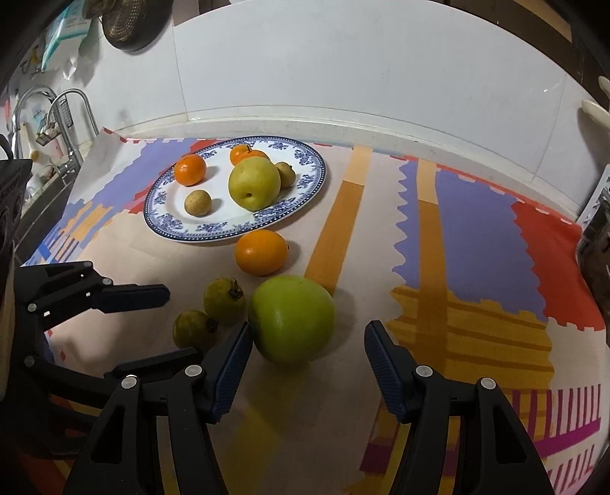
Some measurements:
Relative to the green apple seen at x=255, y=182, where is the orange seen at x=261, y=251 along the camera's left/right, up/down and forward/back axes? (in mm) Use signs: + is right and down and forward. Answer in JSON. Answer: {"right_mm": 14, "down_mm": 61, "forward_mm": -34}
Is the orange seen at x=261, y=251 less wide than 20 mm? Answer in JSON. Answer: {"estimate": false}
